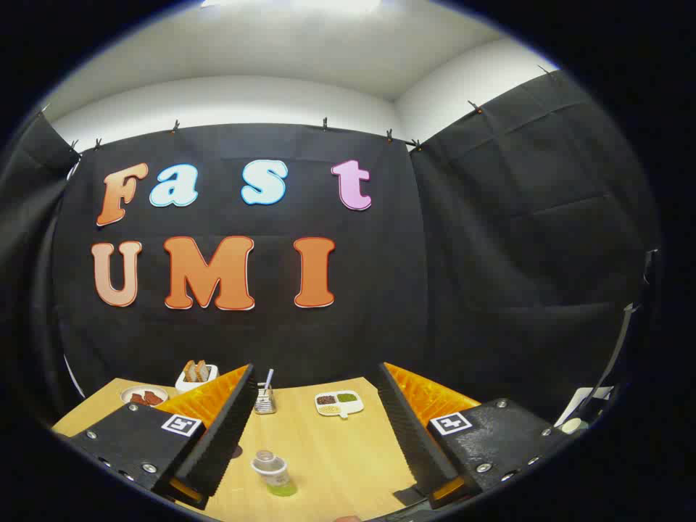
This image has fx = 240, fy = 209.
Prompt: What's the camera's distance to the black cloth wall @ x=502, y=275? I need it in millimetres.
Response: 777

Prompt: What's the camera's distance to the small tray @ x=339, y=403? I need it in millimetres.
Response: 635

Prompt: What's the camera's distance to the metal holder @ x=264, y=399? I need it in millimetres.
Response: 590

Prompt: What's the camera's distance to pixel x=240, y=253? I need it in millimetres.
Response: 793

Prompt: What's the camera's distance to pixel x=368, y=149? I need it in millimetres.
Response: 1098

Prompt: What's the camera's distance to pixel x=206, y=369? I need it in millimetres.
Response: 582

